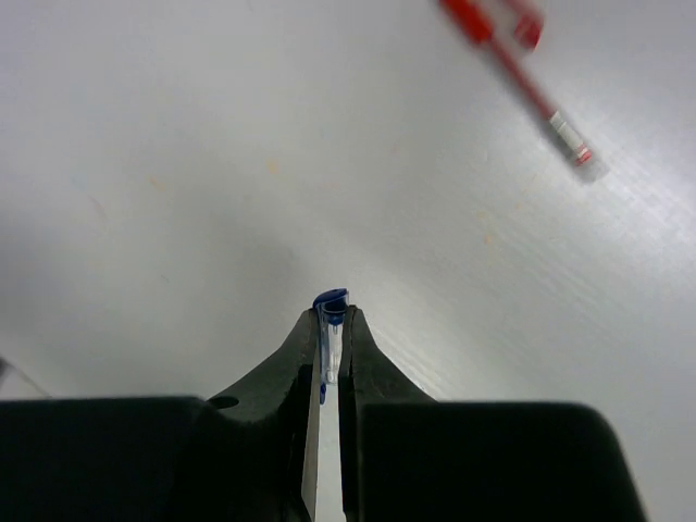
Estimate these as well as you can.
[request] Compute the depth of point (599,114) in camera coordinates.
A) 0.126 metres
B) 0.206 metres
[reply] B) 0.206 metres
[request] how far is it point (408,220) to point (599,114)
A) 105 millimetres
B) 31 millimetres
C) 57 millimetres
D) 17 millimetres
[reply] A) 105 millimetres
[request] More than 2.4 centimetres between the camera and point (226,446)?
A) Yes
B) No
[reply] A) Yes
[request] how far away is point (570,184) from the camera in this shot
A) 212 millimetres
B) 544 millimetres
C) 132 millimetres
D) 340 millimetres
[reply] A) 212 millimetres
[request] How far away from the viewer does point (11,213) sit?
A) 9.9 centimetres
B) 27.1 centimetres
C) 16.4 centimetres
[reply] B) 27.1 centimetres
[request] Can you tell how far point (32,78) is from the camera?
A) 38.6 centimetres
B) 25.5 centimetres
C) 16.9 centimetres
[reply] B) 25.5 centimetres
